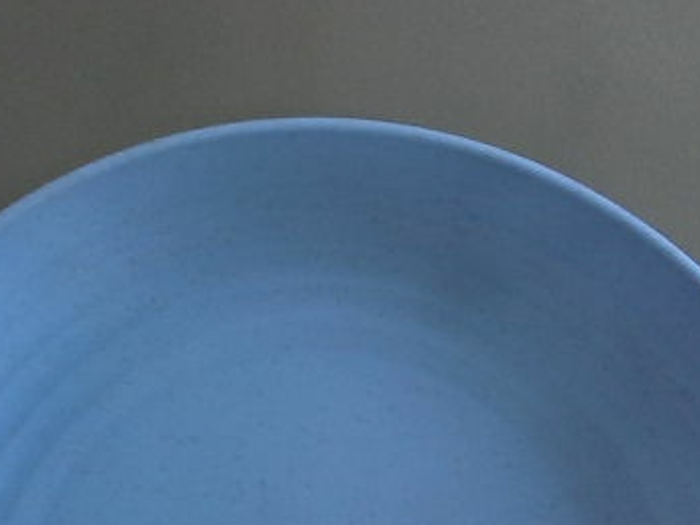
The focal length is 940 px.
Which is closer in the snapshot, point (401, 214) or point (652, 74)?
point (401, 214)

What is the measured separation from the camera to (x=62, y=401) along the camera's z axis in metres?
0.205

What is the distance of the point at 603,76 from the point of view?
232mm

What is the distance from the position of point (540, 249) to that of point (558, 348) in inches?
0.91

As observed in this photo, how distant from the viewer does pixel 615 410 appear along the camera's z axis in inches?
8.13

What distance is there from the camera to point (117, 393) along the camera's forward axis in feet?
0.682

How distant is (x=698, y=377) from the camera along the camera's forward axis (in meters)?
0.199

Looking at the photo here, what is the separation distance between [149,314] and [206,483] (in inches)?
1.58

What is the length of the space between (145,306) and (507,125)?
0.096m

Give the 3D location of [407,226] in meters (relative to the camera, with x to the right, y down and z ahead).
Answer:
(0.013, -0.008, 0.208)

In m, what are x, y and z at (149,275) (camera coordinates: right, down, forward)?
(-0.045, 0.003, 0.207)

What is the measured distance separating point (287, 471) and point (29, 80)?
115 millimetres

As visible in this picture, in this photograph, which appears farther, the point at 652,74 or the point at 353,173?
the point at 652,74

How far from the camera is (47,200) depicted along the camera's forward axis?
0.196 metres

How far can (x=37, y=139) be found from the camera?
8.99 inches

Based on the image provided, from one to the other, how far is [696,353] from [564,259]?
0.033 metres

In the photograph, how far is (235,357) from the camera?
0.212 metres

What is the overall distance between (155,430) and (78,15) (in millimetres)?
105

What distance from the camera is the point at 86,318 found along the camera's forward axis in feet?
0.673

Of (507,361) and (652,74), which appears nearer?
(507,361)

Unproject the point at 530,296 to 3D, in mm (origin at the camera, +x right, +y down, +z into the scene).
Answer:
(39, 7, 208)
